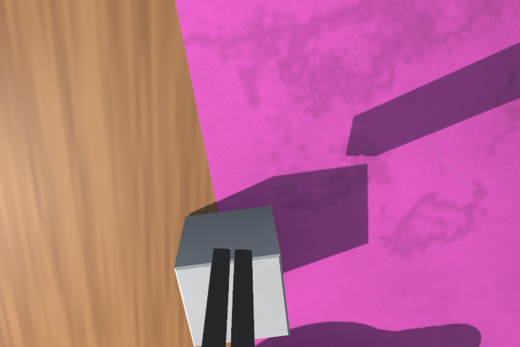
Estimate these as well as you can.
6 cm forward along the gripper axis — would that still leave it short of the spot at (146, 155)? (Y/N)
N

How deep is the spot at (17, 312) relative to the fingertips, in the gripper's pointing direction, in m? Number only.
0.036

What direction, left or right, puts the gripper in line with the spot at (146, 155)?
left

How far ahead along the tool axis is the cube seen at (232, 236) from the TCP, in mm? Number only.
22

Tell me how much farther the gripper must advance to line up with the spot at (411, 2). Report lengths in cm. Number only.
4.4

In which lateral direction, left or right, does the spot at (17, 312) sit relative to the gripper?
left

